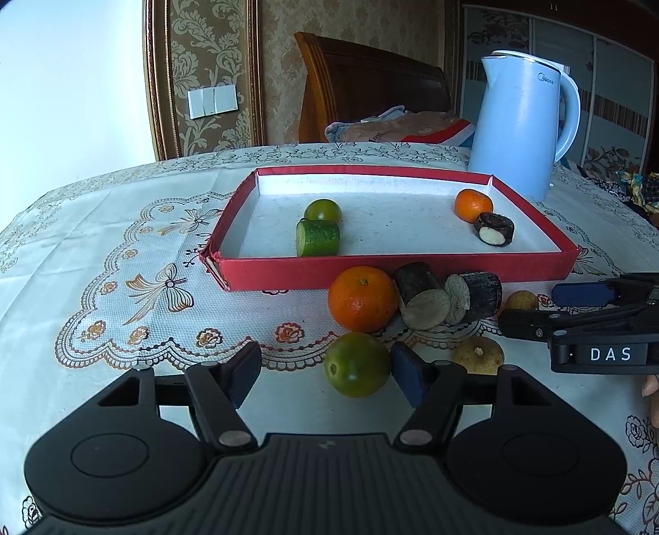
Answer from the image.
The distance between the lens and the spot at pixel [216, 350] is 0.18 m.
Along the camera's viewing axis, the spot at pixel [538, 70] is 0.29 m out.
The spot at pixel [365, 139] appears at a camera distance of 1.03 m.
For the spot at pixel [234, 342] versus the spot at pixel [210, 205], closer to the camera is the spot at pixel [234, 342].
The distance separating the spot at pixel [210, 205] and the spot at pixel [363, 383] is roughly 0.30 m.
